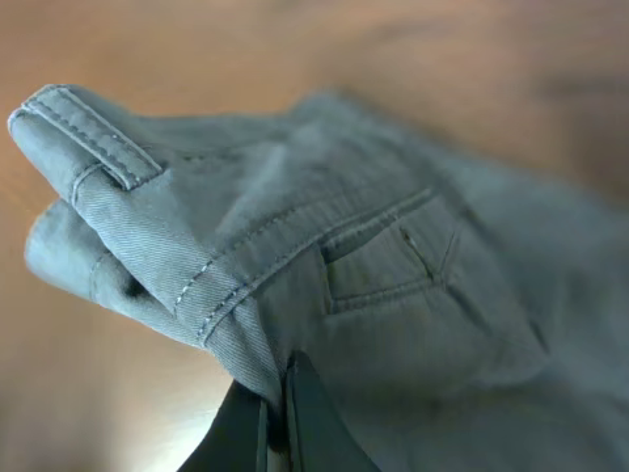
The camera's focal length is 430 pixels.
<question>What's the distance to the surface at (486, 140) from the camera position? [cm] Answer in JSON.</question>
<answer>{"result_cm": 26.3}</answer>
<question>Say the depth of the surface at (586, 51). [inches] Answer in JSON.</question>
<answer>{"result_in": 10.5}</answer>
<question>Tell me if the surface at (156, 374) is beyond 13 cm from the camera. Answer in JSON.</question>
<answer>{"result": true}</answer>
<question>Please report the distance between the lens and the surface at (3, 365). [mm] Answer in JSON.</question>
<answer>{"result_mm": 277}</answer>
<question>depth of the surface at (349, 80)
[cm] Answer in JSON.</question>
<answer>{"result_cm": 29.0}</answer>
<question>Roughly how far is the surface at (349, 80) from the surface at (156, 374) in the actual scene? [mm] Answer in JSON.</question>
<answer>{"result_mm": 229}</answer>
